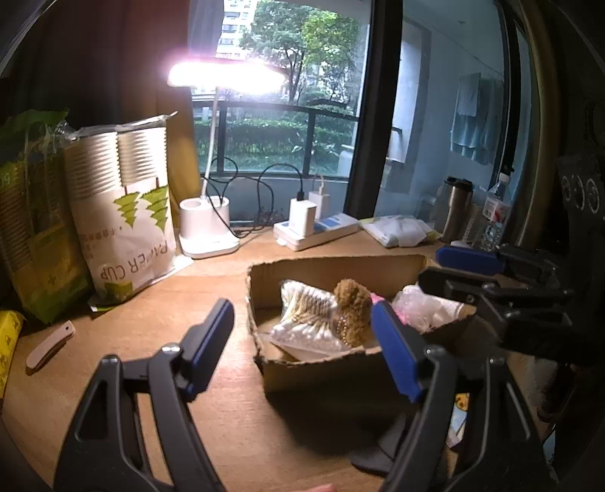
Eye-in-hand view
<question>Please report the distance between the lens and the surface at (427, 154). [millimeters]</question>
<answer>I'd estimate 1872 mm.</answer>
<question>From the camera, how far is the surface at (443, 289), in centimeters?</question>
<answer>Roughly 12.4 cm from the viewpoint.</answer>
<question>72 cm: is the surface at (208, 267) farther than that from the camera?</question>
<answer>nope</answer>
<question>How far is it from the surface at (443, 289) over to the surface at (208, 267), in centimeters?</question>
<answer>About 31.9 cm, straight-line.</answer>
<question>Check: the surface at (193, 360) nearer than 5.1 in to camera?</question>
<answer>yep</answer>
